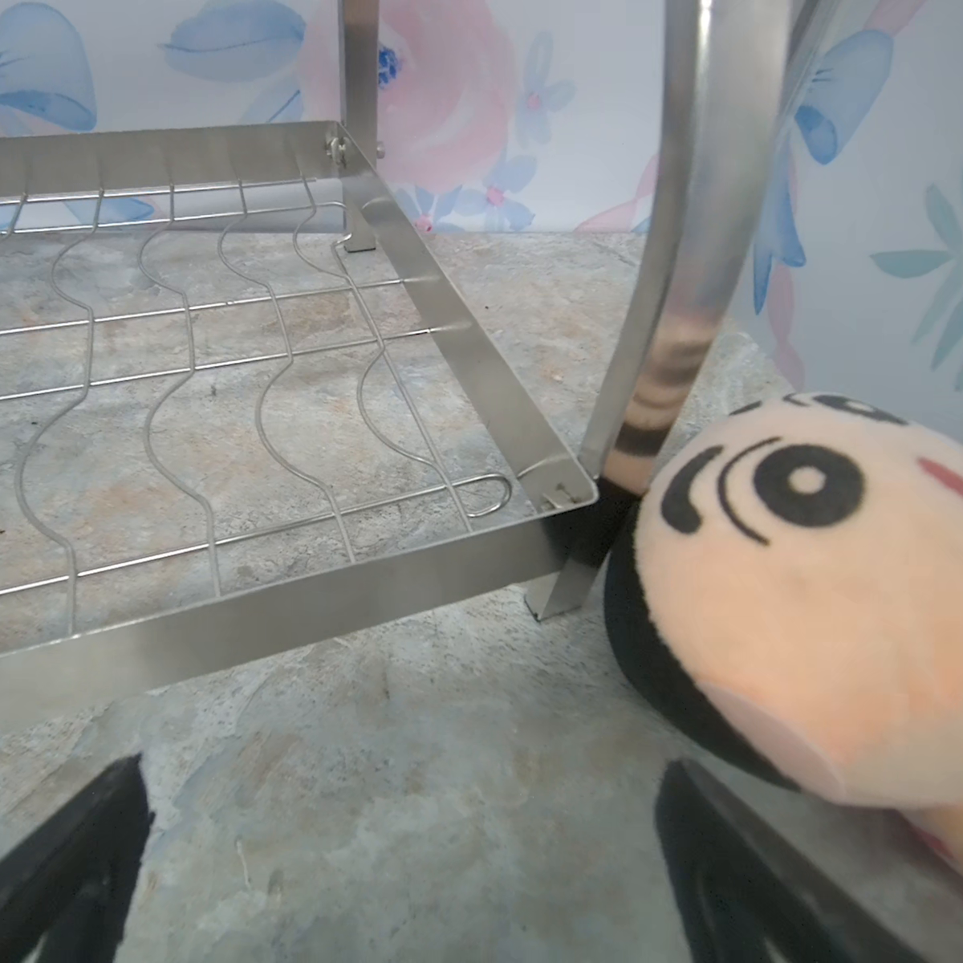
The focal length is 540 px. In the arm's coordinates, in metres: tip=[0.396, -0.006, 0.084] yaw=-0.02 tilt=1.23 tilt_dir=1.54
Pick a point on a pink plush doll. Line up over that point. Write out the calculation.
Pink plush doll: at (866, 616)
Where the gripper would land: (383, 876)
Gap right in the picture ≈ 0.093 m
Gap up in the picture ≈ 0.027 m
Picture right, in the arm's axes = (cos(yaw), sin(yaw)) = (cos(-0.02), sin(-0.02)) = (1.000, -0.020)
Picture up, in the arm's axes = (-sin(yaw), cos(yaw)) = (0.020, 1.000)
Move = gap right · picture right + gap up · picture up = 0.093 · (1.000, -0.020) + 0.027 · (0.020, 1.000) = (0.094, 0.025) m
Target = tip + move = (0.396, -0.006) + (0.094, 0.025) = (0.490, 0.019) m
Distance to move = √(0.094² + 0.025²) = 0.097 m
Lined up before moving (within 0.02 m)? 0.097 ≥ 0.02, so no
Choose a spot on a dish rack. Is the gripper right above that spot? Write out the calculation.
Dish rack: at (101, 432)
Where the gripper would land: (383, 876)
Gap right in the picture ≈ -0.130 m
Gap up in the picture ≈ 0.154 m
Picture right, in the arm's axes = (cos(yaw), sin(yaw)) = (cos(-0.02), sin(-0.02)) = (1.000, -0.020)
Picture up, in the arm's axes = (-sin(yaw), cos(yaw)) = (0.020, 1.000)
Move = gap right · picture right + gap up · picture up = -0.130 · (1.000, -0.020) + 0.154 · (0.020, 1.000) = (-0.127, 0.157) m
Target = tip + move = (0.396, -0.006) + (-0.127, 0.157) = (0.269, 0.151) m
Distance to move = √((-0.127)² + 0.157²) = 0.202 m
Lined up (within 0.02 m)? 0.202 ≥ 0.02, so no
